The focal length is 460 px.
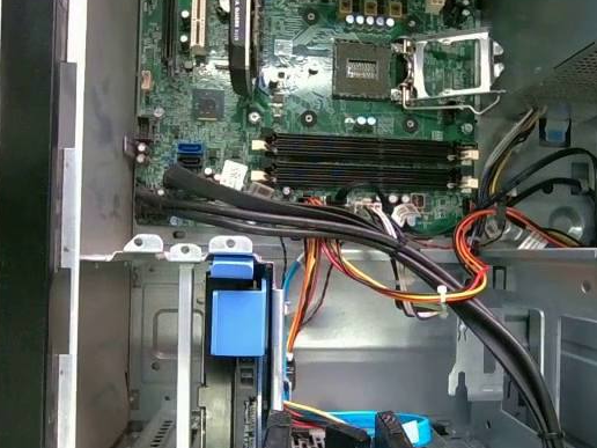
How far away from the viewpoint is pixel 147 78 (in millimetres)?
321

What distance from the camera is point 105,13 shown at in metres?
0.261

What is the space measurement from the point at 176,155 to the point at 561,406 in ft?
0.917

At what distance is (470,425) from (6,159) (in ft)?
1.086

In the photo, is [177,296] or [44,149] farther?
[177,296]

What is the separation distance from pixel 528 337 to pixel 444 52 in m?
0.210

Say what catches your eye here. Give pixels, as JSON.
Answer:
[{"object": "blue flat cable", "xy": [368, 418]}]

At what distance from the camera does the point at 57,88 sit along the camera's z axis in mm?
169

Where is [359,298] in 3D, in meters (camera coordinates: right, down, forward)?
(0.046, 0.056, 0.343)

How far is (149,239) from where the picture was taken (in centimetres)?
18.1

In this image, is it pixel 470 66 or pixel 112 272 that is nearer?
pixel 112 272

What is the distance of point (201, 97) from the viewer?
0.326 m

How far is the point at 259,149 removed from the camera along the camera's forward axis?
0.315m

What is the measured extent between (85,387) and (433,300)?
0.614 feet

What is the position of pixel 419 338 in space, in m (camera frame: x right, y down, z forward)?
(0.093, 0.088, 0.344)

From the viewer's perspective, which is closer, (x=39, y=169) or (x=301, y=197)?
(x=39, y=169)

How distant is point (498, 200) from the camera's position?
1.077ft

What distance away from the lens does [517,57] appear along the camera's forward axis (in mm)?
300
